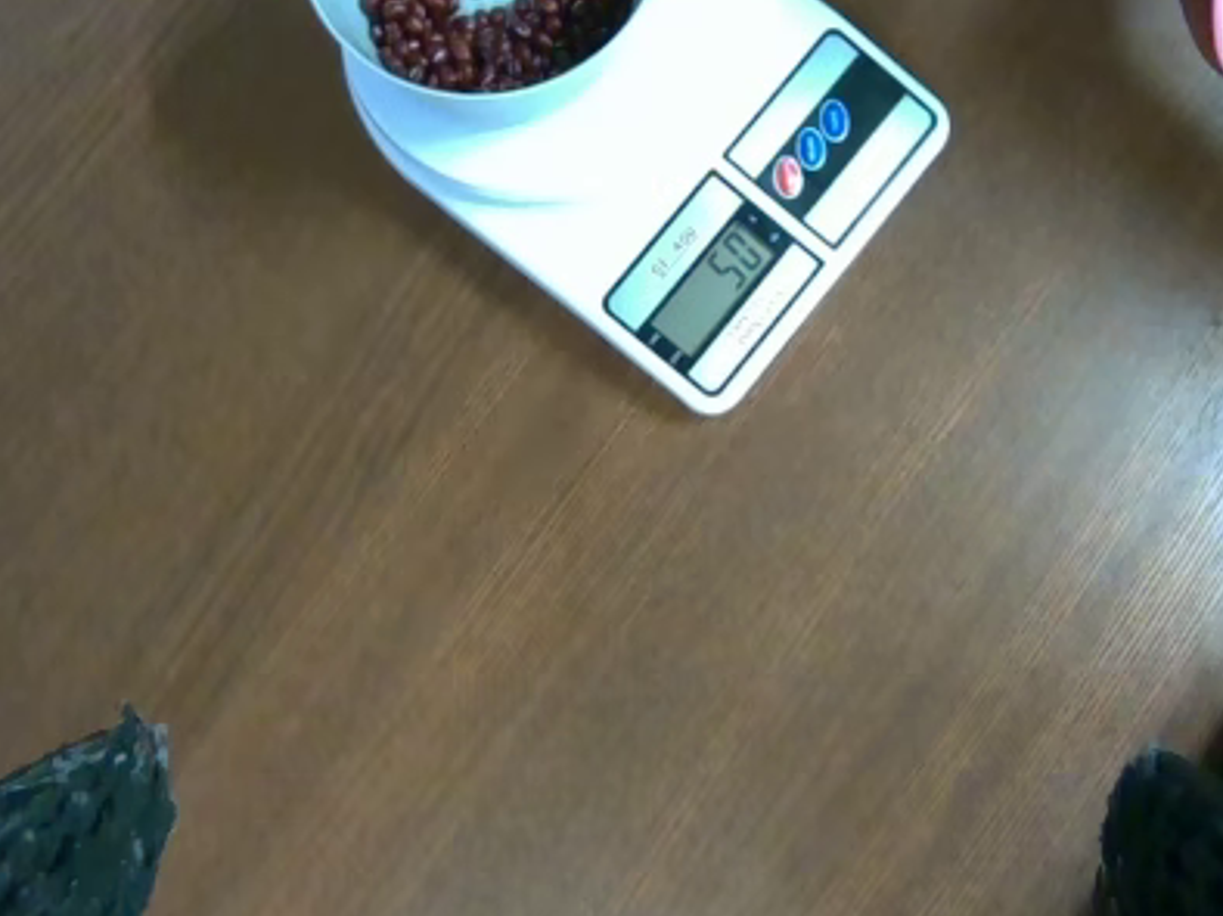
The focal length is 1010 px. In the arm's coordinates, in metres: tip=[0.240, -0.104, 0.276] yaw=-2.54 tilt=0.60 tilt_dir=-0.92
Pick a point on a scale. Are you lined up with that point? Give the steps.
Scale: at (684, 178)
Spot straight below the gripper: (673, 636)
Error right in the picture: about 0.004 m
Error up in the picture: about 0.170 m
Picture right, in the arm's axes = (cos(yaw), sin(yaw)) = (cos(-2.54), sin(-2.54)) = (-0.824, -0.566)
Picture up, in the arm's axes = (-sin(yaw), cos(yaw)) = (0.566, -0.824)
Move = error right * picture right + error up * picture up = 0.004 * (-0.824, -0.566) + 0.170 * (0.566, -0.824) = (0.093, -0.142) m
Goal = tip + move = (0.240, -0.104) + (0.093, -0.142) = (0.333, -0.246) m
Length of the move = sqrt(0.093^2 + (-0.142)^2) = 0.170 m
Lined up (within 0.02 m)? 0.170 >= 0.02, so no
